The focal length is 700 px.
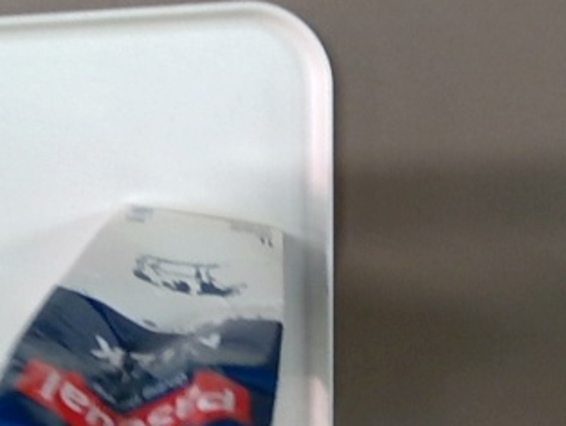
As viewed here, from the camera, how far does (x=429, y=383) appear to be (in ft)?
1.059

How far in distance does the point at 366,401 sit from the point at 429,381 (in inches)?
1.16

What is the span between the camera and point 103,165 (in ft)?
0.956

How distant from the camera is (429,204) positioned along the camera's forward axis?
1.003 ft

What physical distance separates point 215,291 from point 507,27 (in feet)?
0.556

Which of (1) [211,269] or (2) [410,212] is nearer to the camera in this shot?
(1) [211,269]

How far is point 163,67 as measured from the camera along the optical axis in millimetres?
284

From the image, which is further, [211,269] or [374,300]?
[374,300]

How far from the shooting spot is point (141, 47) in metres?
0.282

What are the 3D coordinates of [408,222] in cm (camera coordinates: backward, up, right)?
(-30.7, -0.4, 5.2)

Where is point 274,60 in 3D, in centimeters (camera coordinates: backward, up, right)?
(-28.4, 6.1, -0.4)

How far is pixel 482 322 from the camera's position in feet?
1.041

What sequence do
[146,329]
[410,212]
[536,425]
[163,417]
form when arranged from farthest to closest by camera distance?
[536,425]
[410,212]
[146,329]
[163,417]

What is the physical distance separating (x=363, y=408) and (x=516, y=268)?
92mm

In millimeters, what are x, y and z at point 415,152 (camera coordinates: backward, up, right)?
(-301, 25, 54)

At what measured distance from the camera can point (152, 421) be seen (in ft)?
0.437

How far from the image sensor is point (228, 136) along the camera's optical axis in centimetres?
29.0

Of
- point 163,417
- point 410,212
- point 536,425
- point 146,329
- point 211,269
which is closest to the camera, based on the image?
point 163,417

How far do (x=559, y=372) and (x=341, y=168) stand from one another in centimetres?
13.4

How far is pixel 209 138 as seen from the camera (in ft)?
0.952

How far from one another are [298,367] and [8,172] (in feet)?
0.502

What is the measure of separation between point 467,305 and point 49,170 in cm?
19.1

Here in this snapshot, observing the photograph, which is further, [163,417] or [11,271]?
[11,271]
